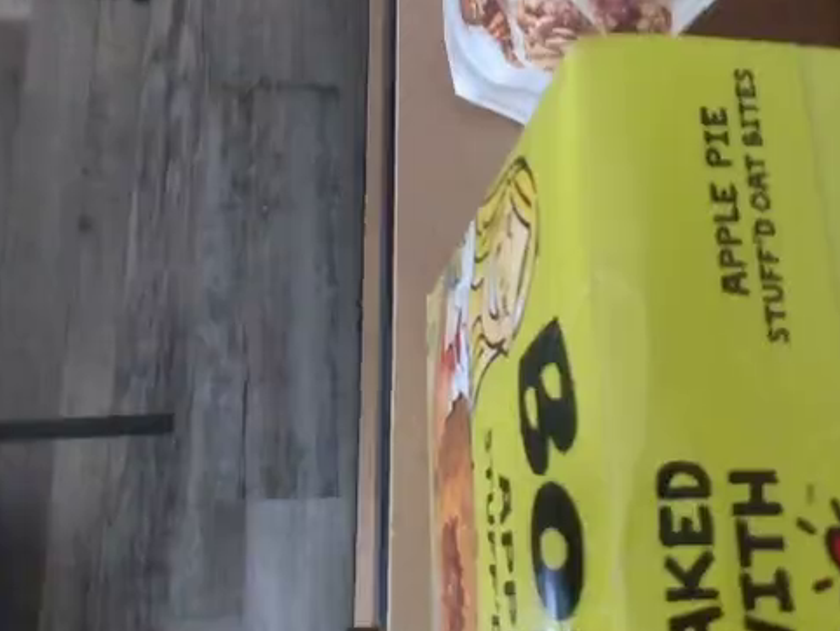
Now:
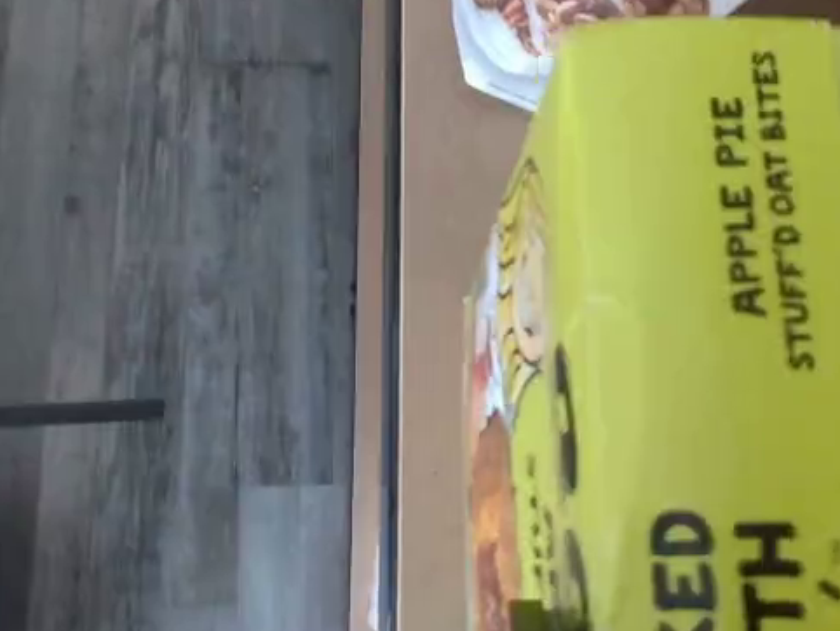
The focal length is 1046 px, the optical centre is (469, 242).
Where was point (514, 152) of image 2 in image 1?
[504, 154]
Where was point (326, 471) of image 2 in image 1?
[332, 483]
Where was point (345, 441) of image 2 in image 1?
[351, 456]
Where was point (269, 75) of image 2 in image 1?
[278, 98]
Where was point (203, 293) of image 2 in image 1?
[212, 311]
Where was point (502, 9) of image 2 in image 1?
[487, 24]
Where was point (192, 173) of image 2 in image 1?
[202, 193]
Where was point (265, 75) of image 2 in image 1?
[275, 98]
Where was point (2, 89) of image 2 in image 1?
[18, 112]
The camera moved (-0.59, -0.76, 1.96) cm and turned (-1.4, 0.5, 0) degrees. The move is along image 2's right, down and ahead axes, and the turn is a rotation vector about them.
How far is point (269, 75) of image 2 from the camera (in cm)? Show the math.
In image 1: (278, 98)
Lens distortion: small
Corrected for the turn = (278, 98) rotated by (1.4, -0.5, 0) degrees = (268, 72)
Parallax in y = 72 - 75 = -3 px, too small to triangulate
Depth ≈ 107.6 cm
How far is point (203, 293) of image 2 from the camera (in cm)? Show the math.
In image 1: (212, 311)
Lens distortion: small
Corrected for the turn = (212, 311) rotated by (1.4, -0.5, 0) degrees = (203, 285)
Parallax in y = 285 - 293 = -8 px, too small to triangulate
Depth ≈ 100.0 cm
